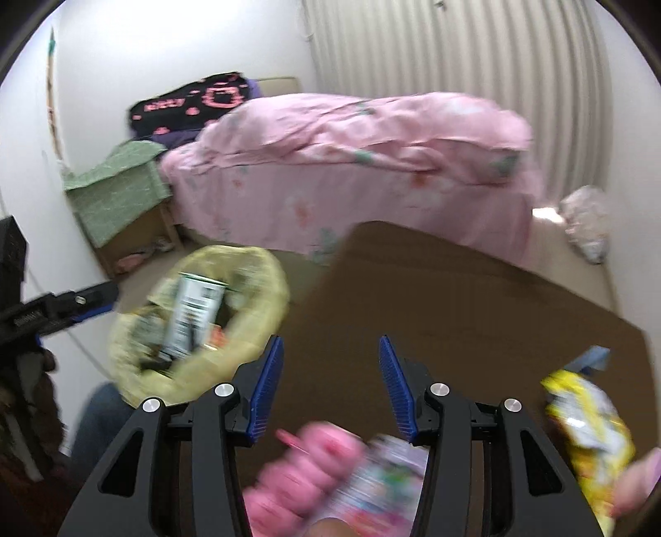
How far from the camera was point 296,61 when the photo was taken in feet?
6.232

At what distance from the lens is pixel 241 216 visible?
85.0 centimetres

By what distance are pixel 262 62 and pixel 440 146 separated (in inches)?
94.32

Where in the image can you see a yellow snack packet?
[587, 417]

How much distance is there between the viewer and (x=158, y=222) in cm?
153.9

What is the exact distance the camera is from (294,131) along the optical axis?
490 millimetres

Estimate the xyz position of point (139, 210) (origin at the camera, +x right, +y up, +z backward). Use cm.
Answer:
(-116.9, 40.8, -119.6)

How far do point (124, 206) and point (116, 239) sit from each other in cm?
41.7

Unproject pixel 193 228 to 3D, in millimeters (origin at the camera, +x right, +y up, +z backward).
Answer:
(-817, 291, -1337)

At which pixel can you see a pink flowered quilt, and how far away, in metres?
(364, 124), 0.435 metres

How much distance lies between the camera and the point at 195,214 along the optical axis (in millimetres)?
1192

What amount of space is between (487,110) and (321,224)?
43.0 centimetres

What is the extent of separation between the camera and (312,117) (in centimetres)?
52.6

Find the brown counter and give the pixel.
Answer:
(455,298)

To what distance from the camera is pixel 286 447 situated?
14.5cm

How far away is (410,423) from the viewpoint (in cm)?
6.6

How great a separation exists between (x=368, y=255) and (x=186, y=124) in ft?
6.051

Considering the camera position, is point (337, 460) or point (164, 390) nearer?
point (337, 460)

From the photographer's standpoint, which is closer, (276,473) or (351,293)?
(276,473)

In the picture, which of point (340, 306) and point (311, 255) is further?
point (311, 255)
